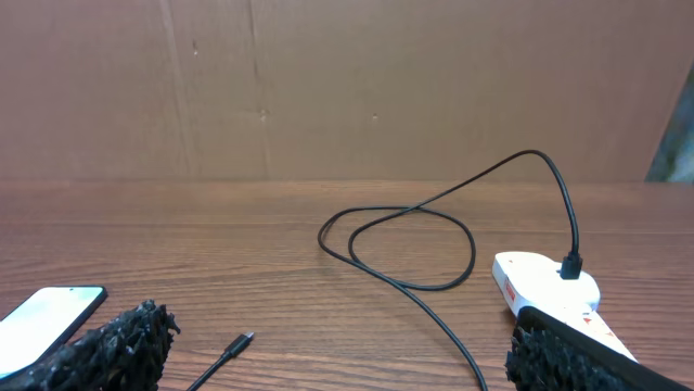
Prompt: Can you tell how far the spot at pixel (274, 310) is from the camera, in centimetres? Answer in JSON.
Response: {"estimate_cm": 35.0}

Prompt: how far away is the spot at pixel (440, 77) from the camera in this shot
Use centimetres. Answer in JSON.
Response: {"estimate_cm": 56.1}

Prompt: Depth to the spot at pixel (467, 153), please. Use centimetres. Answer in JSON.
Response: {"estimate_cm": 60.9}

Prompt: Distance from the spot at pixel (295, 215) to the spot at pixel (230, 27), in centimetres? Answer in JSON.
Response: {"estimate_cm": 31.3}

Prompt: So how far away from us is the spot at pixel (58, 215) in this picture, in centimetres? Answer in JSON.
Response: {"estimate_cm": 53.8}

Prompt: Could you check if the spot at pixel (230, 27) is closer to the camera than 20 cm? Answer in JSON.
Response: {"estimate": false}

